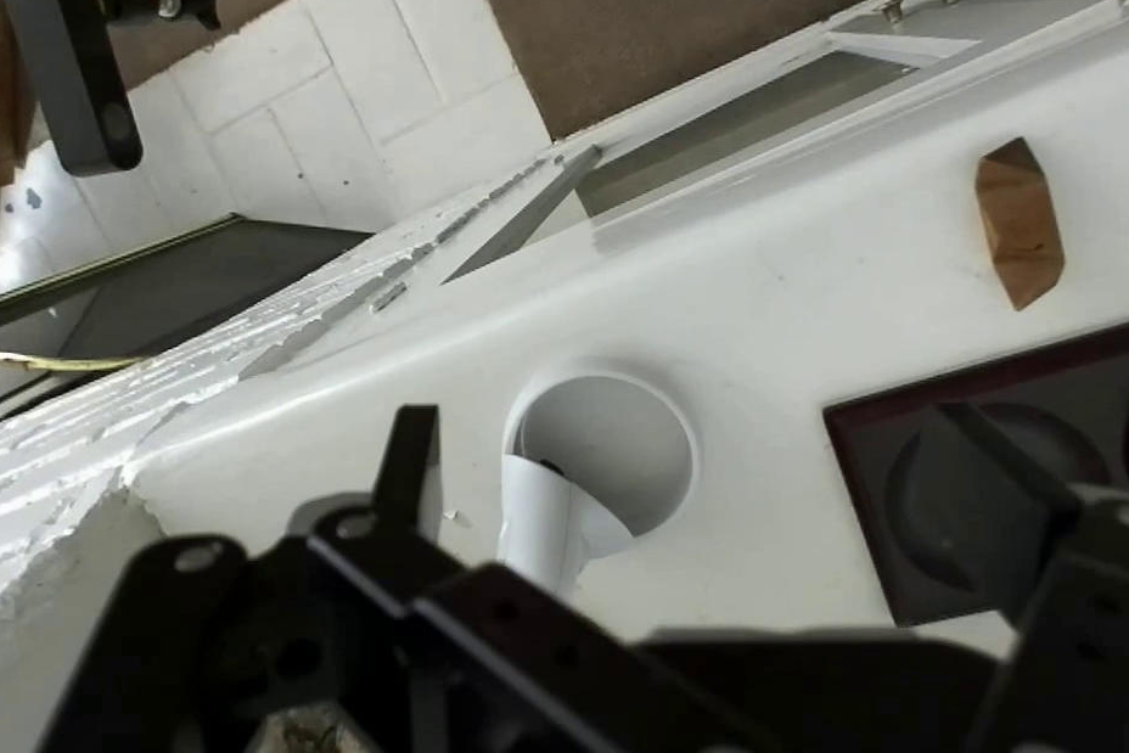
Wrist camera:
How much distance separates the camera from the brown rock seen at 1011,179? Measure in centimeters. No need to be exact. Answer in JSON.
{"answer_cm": 34}

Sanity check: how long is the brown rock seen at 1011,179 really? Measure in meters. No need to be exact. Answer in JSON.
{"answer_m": 0.06}

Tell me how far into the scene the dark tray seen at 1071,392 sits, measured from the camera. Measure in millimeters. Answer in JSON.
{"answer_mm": 366}

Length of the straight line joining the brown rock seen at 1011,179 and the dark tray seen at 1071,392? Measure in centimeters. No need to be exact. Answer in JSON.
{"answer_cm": 9}

